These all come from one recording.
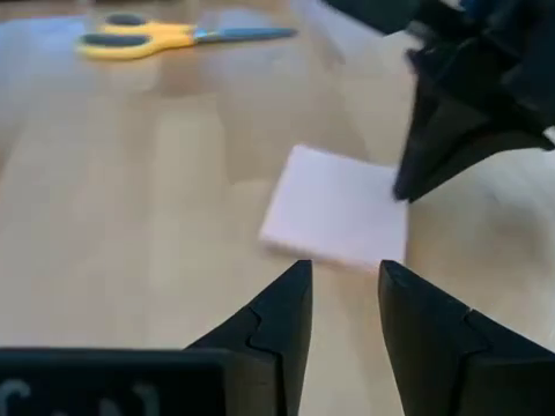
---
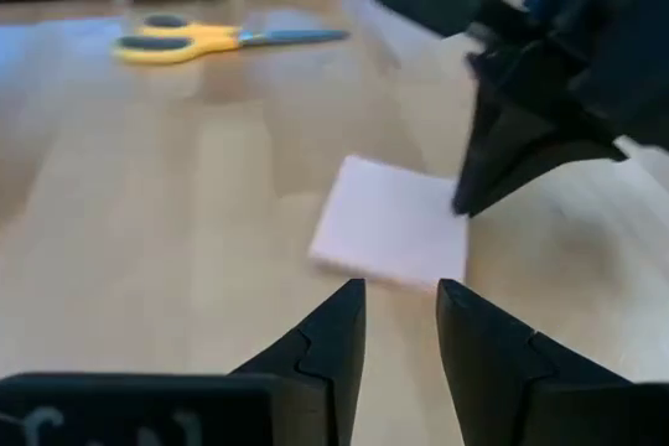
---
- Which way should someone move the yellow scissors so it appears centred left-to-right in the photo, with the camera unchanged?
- Right
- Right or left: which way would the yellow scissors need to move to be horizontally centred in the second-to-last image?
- Right
